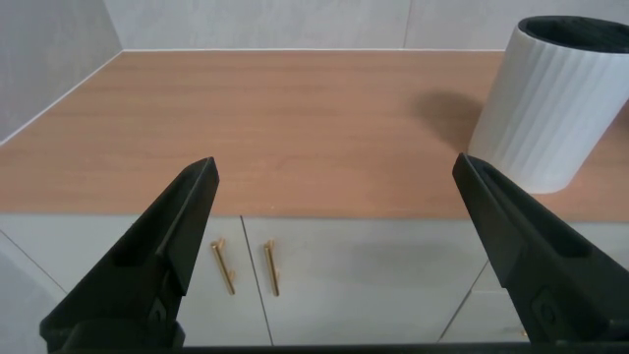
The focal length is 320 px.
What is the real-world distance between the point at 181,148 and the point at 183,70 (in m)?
0.332

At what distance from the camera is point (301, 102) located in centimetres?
63.8

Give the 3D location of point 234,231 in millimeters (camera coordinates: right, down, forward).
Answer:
(-114, 73, 463)

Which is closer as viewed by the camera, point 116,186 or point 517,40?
point 517,40

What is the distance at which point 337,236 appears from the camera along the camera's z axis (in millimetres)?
469

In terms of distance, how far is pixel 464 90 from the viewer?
67.7cm

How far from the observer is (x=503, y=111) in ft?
1.349

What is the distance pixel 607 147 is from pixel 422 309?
44.9 cm

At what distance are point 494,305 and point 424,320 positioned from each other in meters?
0.151

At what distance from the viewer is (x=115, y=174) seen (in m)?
0.482

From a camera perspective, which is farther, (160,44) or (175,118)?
(160,44)

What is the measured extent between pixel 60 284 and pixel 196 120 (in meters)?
0.419

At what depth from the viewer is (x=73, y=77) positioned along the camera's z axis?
0.696m

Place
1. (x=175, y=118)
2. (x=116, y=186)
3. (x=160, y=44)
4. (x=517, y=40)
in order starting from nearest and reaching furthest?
(x=517, y=40) < (x=116, y=186) < (x=175, y=118) < (x=160, y=44)

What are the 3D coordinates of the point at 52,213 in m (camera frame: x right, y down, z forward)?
(-0.364, 0.045, 0.439)

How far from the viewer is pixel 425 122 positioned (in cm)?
58.5

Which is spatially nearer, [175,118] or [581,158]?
[581,158]

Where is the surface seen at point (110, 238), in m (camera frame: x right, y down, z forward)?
(-0.309, 0.087, 0.481)

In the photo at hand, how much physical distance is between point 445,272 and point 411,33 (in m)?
0.613

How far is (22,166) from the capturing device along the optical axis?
49.9 centimetres

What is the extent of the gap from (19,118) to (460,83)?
2.920 feet

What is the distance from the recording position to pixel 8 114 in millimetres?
560

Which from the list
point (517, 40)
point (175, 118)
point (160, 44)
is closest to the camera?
point (517, 40)
